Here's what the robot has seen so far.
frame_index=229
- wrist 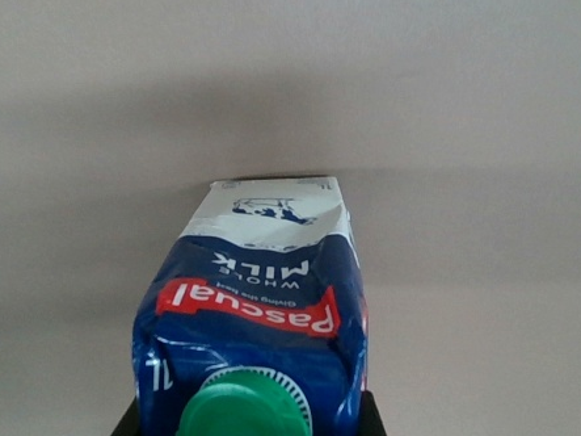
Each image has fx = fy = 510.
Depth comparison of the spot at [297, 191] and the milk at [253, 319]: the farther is the spot at [297, 191].
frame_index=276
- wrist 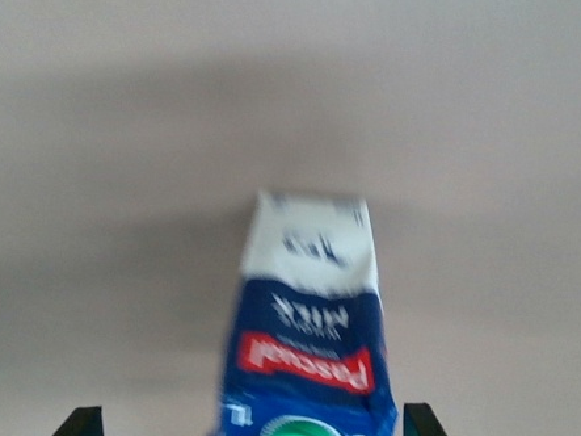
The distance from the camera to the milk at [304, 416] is 19.4 centimeters.
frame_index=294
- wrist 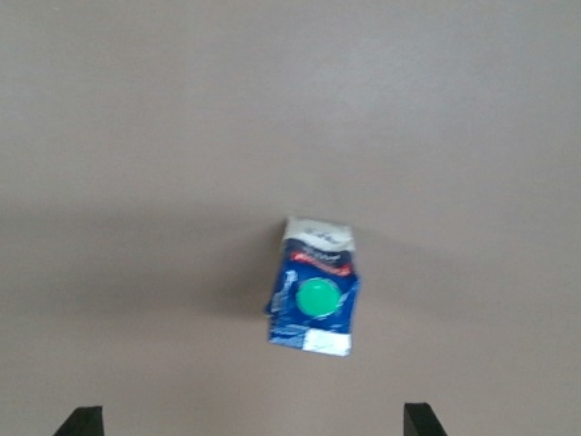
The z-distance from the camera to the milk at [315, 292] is 43.1 centimeters.
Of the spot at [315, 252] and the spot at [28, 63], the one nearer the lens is the spot at [315, 252].
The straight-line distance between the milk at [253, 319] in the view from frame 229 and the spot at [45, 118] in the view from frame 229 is 22.5 centimeters.
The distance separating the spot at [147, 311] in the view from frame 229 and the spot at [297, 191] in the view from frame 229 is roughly 14.7 centimeters.
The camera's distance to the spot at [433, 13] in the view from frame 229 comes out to 27.3 centimeters.
